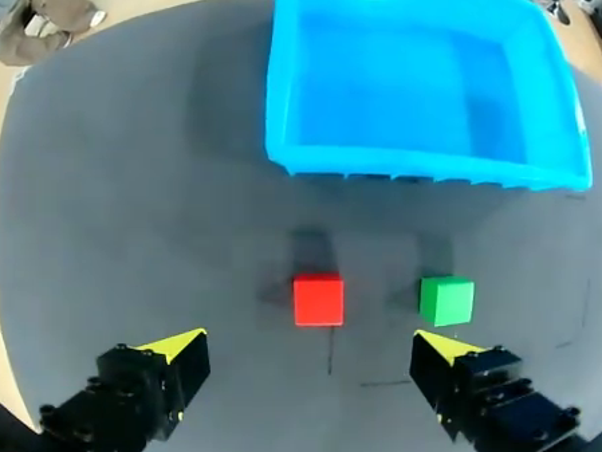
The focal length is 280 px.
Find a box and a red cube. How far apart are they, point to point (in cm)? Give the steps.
Box: pixel (417, 160), depth ~ 12.6 cm
Red cube: pixel (319, 298), depth ~ 17.1 cm
Difference in the image plane ~ 8.8 cm
Depth difference = 17.1 - 12.6 = 4.5 cm
Straight-line distance = sqrt(difference in the image plane**2 + depth difference**2) = sqrt(8.8**2 + 4.5**2) = 9.9 cm
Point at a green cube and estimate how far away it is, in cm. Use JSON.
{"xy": [447, 301], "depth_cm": 16.8}
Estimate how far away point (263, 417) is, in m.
0.20
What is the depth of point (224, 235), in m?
0.20
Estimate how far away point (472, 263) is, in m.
0.20
